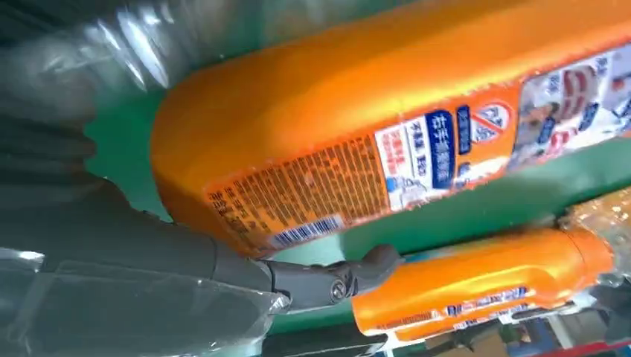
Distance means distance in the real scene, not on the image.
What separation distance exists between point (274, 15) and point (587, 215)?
38.3 cm

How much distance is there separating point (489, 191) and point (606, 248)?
0.140 meters

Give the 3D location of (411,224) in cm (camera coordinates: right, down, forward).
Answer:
(9.2, 4.2, 31.1)

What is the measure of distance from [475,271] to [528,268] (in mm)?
47

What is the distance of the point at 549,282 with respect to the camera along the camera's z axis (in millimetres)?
305

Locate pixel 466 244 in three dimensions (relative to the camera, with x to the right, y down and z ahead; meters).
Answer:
(0.161, 0.068, 0.342)

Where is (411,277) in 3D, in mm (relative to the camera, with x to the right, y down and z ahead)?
(97, 98, 326)

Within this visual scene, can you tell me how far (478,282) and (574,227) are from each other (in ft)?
0.437

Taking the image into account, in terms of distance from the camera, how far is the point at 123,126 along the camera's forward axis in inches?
6.22

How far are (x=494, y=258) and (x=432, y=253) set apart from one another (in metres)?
0.058

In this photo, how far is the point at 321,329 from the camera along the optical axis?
0.634 m

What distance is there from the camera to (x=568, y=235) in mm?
315

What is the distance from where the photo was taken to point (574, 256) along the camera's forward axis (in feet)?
0.977

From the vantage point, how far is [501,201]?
29.8 cm

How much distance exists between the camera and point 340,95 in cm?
11.2

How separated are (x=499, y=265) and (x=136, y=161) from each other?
0.319 meters

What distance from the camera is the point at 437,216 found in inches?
12.01

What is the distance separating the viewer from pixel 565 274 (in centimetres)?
29.9
